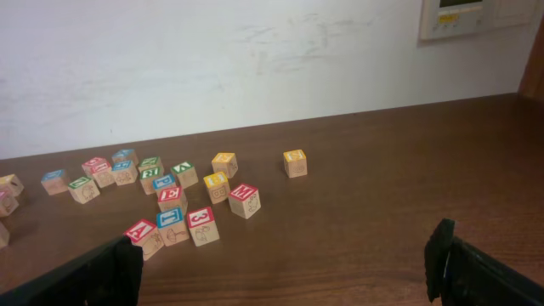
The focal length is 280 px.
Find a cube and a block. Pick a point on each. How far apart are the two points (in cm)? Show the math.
Cube: pixel (172, 228), depth: about 32.8 cm
Block: pixel (201, 221), depth: about 32.8 cm
Offset in the image plane: about 3.5 cm
Depth offset = 32.8 - 32.8 = 0.0 cm
Straight-line distance = sqrt(offset in the image plane^2 + depth offset^2) = sqrt(3.5^2 + 0.0^2) = 3.5 cm
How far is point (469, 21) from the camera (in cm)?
54.3
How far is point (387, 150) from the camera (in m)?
0.473
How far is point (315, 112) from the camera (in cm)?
62.8
